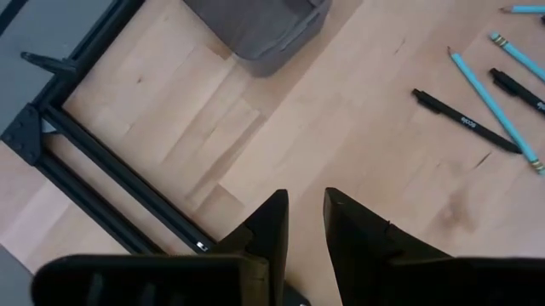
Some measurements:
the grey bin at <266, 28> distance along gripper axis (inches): 12
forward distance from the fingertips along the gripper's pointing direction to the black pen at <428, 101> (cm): 24
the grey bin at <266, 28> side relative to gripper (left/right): left
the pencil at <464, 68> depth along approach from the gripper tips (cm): 25
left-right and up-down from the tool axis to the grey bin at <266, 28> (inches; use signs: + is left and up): [1, 4]
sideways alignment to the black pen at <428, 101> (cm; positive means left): -18
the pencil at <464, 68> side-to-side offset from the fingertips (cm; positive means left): -22
